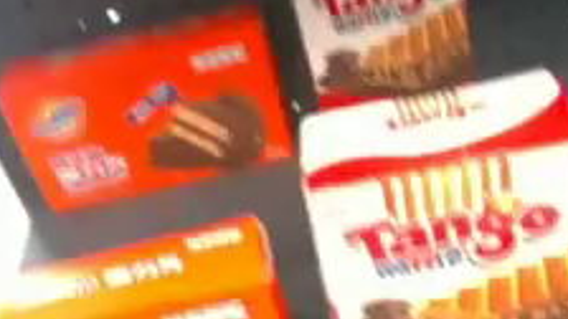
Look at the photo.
What does the orange box seen at (143, 115) measure lengthwise? In inches, please. -> 6.4 inches
In this image, is the orange box seen at (143, 115) narrower than 7 inches? True or false? -> true
